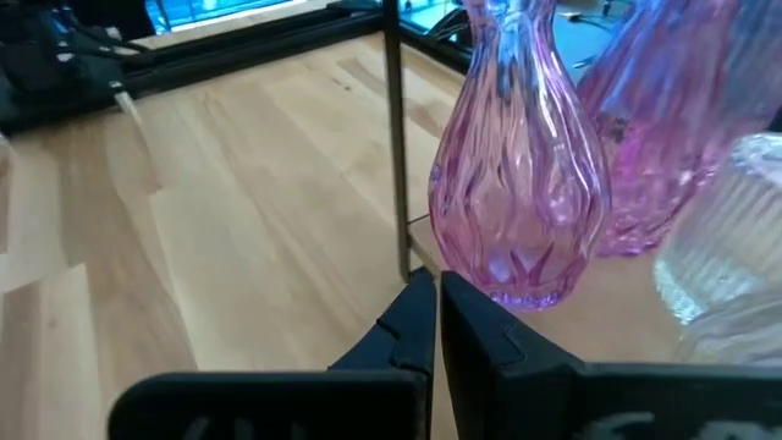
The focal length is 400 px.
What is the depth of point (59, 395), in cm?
19.2
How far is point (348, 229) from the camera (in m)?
0.267
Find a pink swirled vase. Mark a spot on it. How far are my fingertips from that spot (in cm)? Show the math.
Where the fingertips would meet: pixel (436, 287), depth ~ 10.9 cm
Pink swirled vase: pixel (519, 196), depth ~ 11.6 cm
Ahead = object depth - fingertip depth = 11.6 - 10.9 = 0.7 cm
Right of the fingertips ~ 2.5 cm
Down from the fingertips ~ -2.6 cm
Total distance = sqrt(ahead**2 + right**2 + down**2) = sqrt(0.7**2 + 2.5**2 + (-2.6)**2) = 3.7 cm
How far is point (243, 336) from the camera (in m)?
0.212
